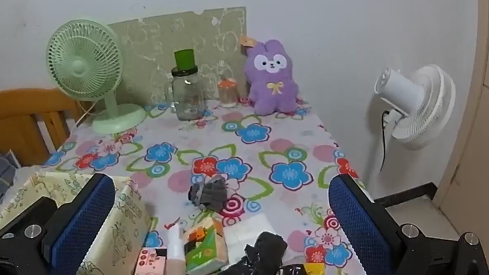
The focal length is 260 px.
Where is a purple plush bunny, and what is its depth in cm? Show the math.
Position in the image: (269, 68)
Edges: (249, 81), (292, 74)
Apparent span = sqrt((292 - 249)**2 + (81 - 74)**2) = 44 px
Physical span ~ 12.2 cm
Depth = focal length * physical span / apparent span = 260 * 12.2 / 44 = 72.1 cm
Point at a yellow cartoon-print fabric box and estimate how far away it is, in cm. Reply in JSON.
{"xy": [105, 274], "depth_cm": 21.1}
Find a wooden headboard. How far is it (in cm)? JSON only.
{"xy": [8, 115], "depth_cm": 81.8}
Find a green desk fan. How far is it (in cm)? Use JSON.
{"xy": [84, 51], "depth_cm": 54.2}
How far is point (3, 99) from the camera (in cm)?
79.1
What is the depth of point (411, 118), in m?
0.639
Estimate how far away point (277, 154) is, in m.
0.517
